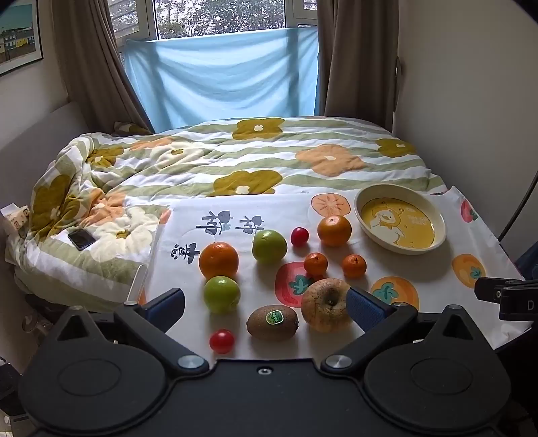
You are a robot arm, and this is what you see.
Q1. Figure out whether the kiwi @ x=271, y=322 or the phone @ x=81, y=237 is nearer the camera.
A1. The kiwi.

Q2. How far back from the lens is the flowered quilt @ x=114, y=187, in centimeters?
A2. Approx. 97.6 centimeters.

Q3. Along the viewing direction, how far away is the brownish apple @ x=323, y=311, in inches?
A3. Approx. 11.0 inches.

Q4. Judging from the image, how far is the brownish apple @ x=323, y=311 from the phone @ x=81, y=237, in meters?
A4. Approx. 0.886 meters.

